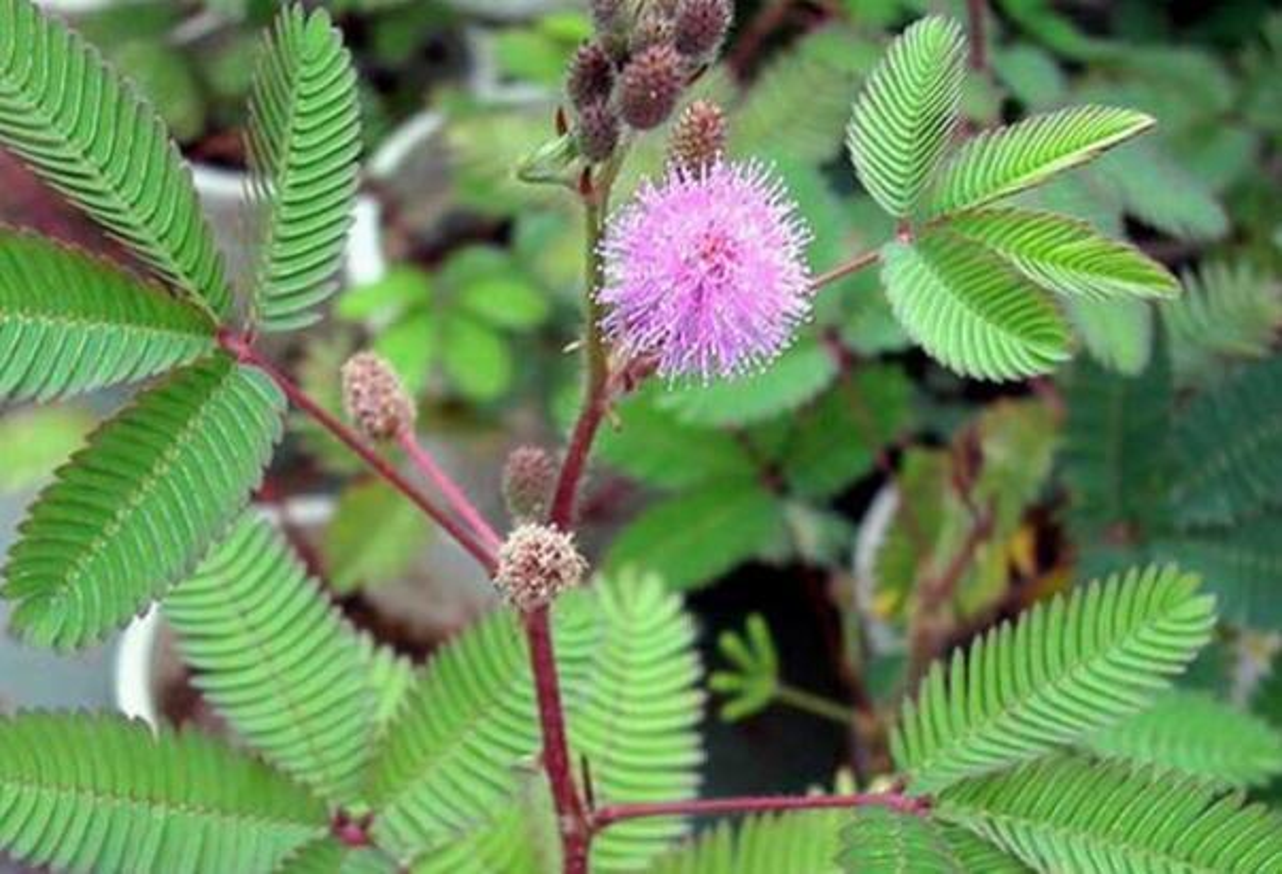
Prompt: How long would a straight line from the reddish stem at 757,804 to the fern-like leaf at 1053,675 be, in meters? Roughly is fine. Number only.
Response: 0.03

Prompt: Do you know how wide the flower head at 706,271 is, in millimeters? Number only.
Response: 20

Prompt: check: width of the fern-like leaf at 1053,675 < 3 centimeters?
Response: yes

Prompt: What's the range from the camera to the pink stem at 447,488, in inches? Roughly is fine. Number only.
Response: 14

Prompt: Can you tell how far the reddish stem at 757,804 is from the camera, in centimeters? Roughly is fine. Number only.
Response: 34

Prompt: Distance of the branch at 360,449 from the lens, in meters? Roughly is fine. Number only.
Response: 0.33

